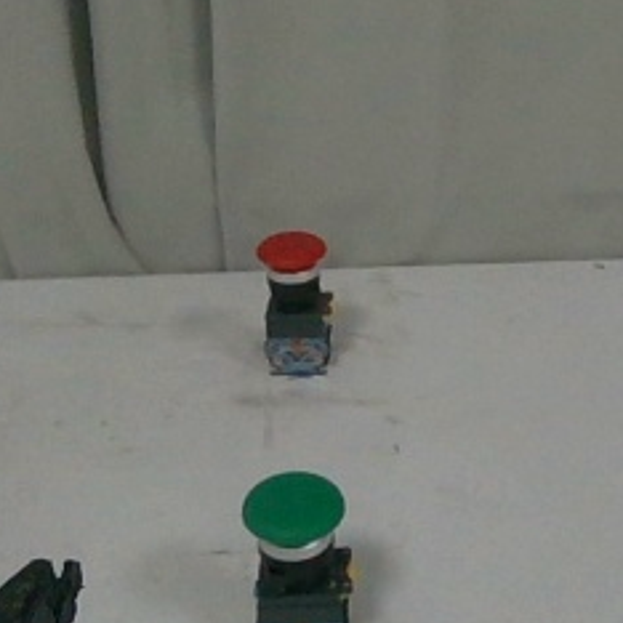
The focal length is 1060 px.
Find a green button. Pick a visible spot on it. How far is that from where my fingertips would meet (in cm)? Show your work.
Where the fingertips would meet: at (455, 565), depth: about 10.0 cm
Green button: at (296, 507), depth: about 39.4 cm
Ahead = object depth - fingertip depth = 39.4 - 10.0 = 29.4 cm
Right of the fingertips: about -3.6 cm
Down from the fingertips: about 4.4 cm
Straight-line distance = sqrt(ahead^2 + right^2 + down^2) = sqrt(29.4^2 + (-3.6)^2 + 4.4^2) = 29.9 cm
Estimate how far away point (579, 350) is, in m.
0.623
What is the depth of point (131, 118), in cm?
63.9
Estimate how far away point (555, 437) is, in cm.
55.1
